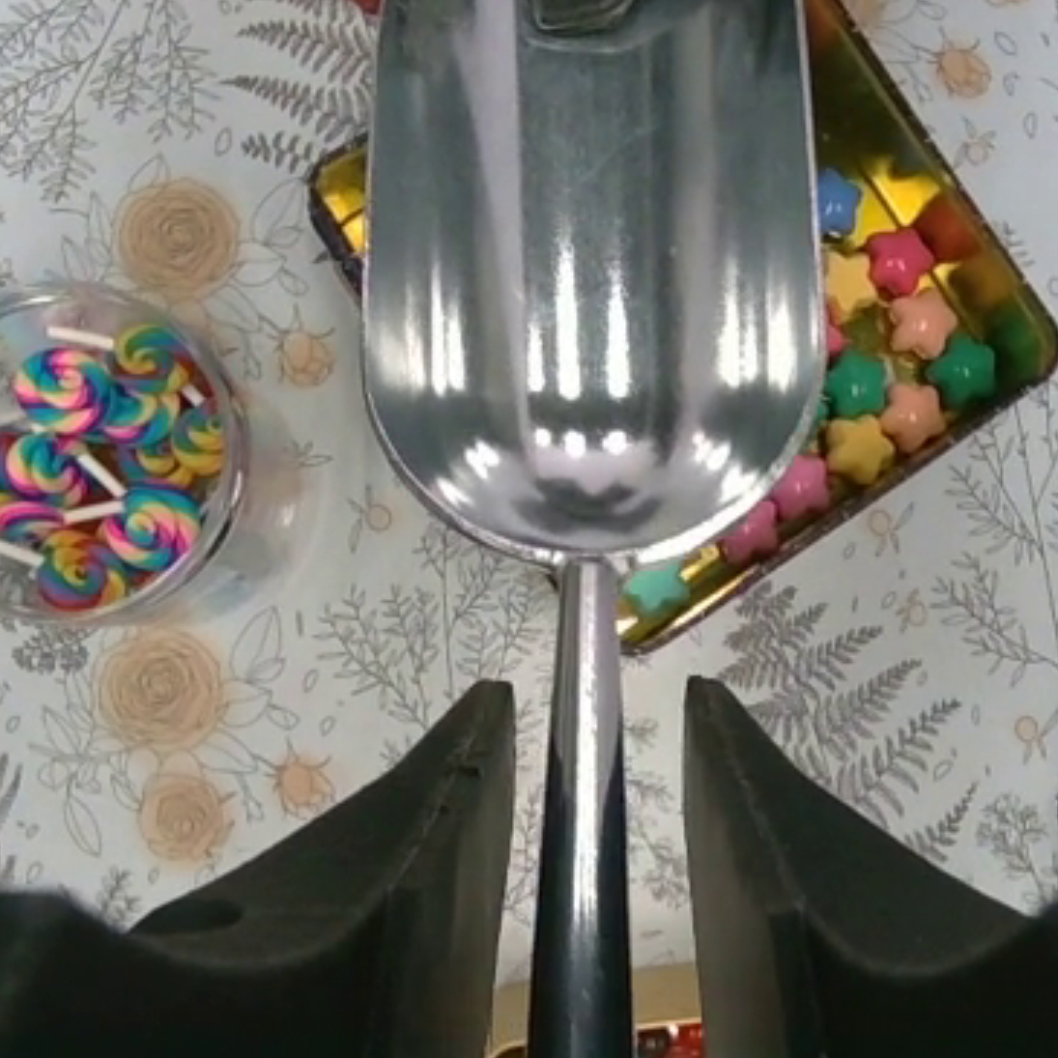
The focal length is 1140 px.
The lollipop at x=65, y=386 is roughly 2.5 cm across.
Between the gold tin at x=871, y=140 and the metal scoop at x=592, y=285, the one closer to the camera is the metal scoop.
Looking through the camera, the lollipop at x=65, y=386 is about 31.4 cm away.
